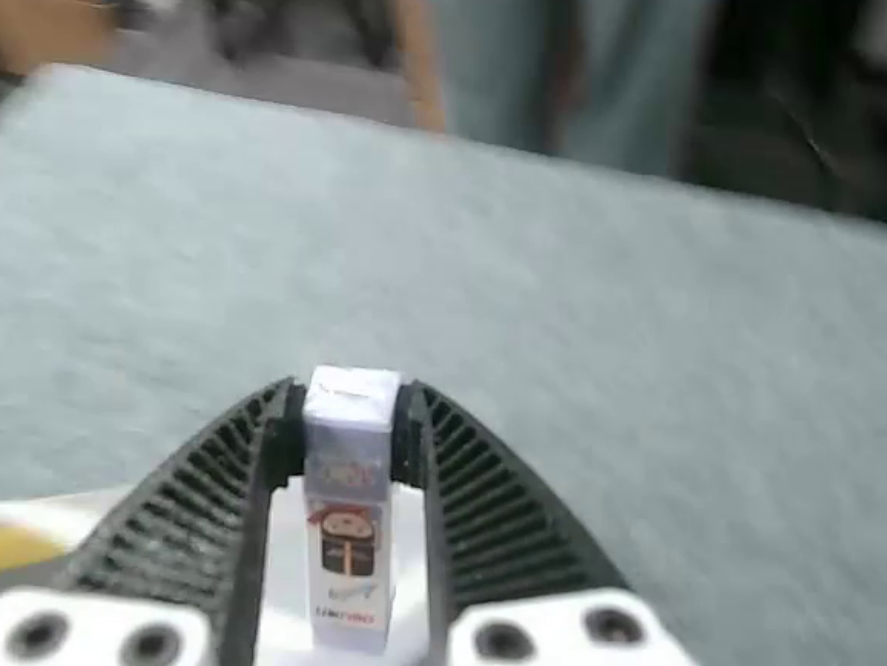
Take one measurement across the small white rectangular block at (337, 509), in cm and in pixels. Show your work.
True span ≈ 1.7 cm
Edges: (304, 508), (389, 511)
Apparent span = √((389 − 304)² + (511 − 508)²) = 85 px
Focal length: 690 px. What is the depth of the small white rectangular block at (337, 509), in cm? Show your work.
Depth = focal length × true span ÷ apparent span = 690 × 1.7 ÷ 85 = 13.8 cm
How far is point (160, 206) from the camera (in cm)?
57.1
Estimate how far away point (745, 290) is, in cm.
43.3
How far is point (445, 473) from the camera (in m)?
0.108
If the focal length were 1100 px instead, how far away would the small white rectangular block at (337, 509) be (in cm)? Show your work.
Depth = focal length × true span ÷ apparent span = 1100 × 1.7 ÷ 85 = 22.0 cm
